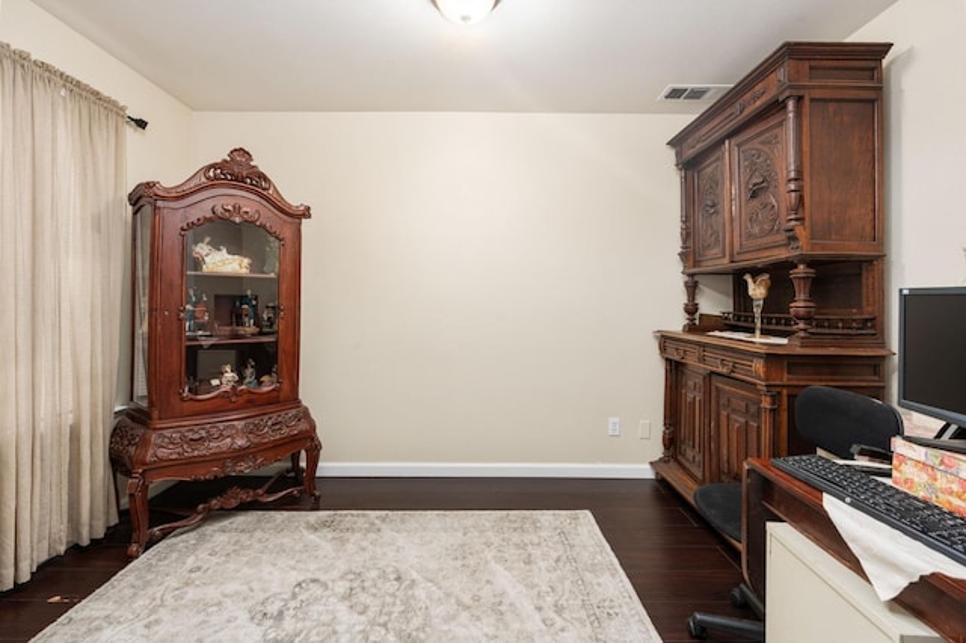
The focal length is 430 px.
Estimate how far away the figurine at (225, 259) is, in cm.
237.7
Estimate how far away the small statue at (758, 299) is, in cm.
230.9
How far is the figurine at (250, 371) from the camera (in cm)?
245.1
